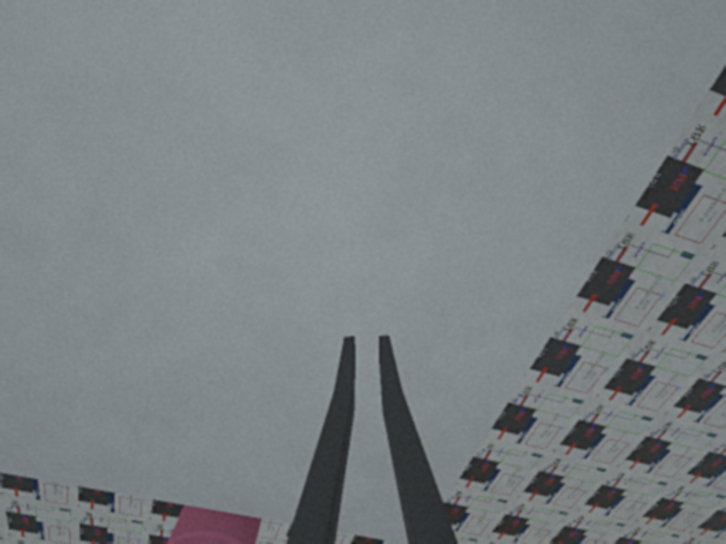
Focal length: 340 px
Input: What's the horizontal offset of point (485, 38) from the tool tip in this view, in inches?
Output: Probably 2.6 inches to the right.
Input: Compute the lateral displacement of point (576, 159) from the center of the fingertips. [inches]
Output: Something like 5.2 inches to the right.
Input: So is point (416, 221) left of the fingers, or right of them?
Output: Looks like right.
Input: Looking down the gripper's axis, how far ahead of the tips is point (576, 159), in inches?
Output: Roughly 4.7 inches ahead of the tips.
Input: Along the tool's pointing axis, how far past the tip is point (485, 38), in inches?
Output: About 4.8 inches along the axis.
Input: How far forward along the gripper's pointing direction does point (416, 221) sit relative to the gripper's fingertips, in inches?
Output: Around 4.6 inches forward.
